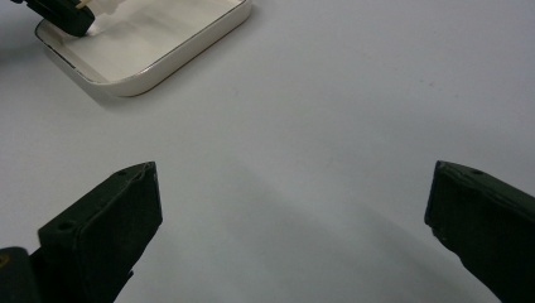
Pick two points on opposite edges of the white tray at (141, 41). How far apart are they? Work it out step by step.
Physical size ≈ 15.1 cm
Opposite edges: (67, 63), (245, 20)
Size in pixels = sqrt((245 - 67)^2 + (63 - 20)^2) = 183 px
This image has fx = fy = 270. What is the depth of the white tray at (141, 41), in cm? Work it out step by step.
Distance from the camera = focal length * physical size / size in pixels = 270 * 15.1 / 183 = 22.3 cm
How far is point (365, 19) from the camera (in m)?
0.204
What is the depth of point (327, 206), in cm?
12.6
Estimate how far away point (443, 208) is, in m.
0.080
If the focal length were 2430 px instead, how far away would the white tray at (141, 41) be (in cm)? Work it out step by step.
Distance from the camera = focal length * physical size / size in pixels = 2430 * 15.1 / 183 = 200.5 cm
